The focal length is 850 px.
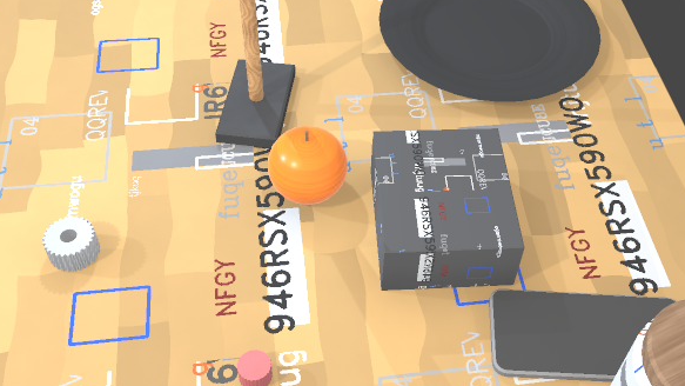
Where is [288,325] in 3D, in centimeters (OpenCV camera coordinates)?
(-4.0, 9.9, 64.4)

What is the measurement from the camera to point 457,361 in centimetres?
62.5

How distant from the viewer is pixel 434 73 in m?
0.802

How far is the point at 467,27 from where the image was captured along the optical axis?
2.814 ft

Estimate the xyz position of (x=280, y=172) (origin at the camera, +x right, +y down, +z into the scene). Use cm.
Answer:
(-4.9, -1.6, 68.0)

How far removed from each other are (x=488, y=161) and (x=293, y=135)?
0.159 meters

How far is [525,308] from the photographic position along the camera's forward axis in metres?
0.644

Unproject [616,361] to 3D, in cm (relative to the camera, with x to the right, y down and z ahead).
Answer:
(20.2, 12.4, 61.6)

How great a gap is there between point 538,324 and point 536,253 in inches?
2.83

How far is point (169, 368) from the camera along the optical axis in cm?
62.1

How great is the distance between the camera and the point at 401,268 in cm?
64.0

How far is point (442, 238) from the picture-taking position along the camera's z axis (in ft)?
2.071

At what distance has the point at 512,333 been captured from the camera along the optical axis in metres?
0.631

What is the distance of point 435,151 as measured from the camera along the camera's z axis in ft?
2.251
